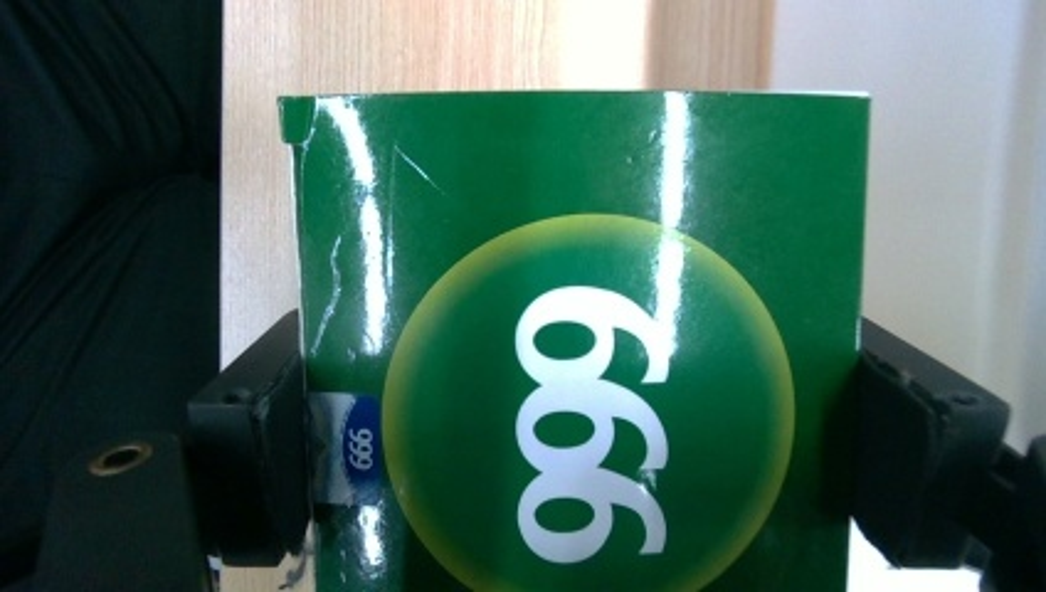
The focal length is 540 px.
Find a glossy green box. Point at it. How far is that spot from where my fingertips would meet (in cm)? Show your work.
Where the fingertips would meet: at (564, 326), depth ≈ 11.2 cm
Glossy green box: at (578, 252), depth ≈ 6.0 cm
Forward = object depth − fingertip depth = 6.0 − 11.2 = -5.2 cm
Right of the fingertips ≈ -0.2 cm
Down from the fingertips ≈ -1.1 cm
Straight-line distance = √(forward² + right² + down²) = √((-5.2)² + (-0.2)² + (-1.1)²) = 5.3 cm
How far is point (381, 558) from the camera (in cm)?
6.7
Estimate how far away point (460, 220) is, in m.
0.061
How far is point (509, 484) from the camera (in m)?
0.062
